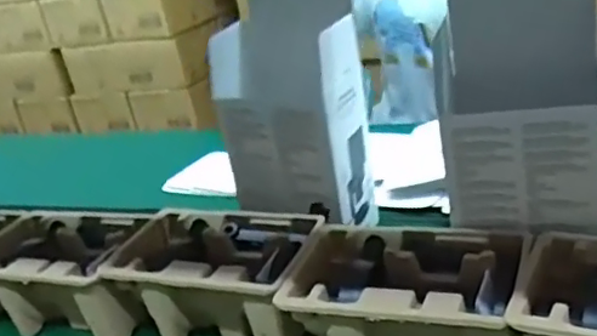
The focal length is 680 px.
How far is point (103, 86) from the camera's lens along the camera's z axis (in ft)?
7.634

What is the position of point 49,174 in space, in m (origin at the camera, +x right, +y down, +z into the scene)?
(-0.810, 0.020, 2.232)

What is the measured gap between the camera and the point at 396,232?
2.352 feet

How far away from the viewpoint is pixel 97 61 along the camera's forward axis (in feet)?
7.409

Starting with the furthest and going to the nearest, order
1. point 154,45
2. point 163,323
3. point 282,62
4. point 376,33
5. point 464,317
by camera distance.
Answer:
point 154,45
point 376,33
point 282,62
point 163,323
point 464,317

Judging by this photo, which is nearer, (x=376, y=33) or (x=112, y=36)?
(x=376, y=33)

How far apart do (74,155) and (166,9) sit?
1.832ft

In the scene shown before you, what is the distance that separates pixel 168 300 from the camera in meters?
0.762

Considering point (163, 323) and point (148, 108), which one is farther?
point (148, 108)

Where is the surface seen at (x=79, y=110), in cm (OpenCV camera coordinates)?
(-76.8, -20.0, 241.1)

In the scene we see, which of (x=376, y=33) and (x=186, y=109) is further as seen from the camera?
(x=186, y=109)

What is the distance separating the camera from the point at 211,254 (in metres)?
0.785

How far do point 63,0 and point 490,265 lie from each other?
6.245 ft

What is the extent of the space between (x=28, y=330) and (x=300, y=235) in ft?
1.260

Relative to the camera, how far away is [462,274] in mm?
658

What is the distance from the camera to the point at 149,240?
808 mm

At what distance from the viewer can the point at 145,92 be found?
232.9 cm

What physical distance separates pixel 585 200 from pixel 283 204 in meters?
0.352

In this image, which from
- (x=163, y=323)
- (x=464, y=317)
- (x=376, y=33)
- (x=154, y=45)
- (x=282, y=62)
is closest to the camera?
(x=464, y=317)

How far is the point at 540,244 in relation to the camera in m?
0.636

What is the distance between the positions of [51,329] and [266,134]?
375 millimetres

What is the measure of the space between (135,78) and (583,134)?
6.102ft

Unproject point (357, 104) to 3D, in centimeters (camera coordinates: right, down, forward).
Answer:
(7.4, -7.9, 85.7)
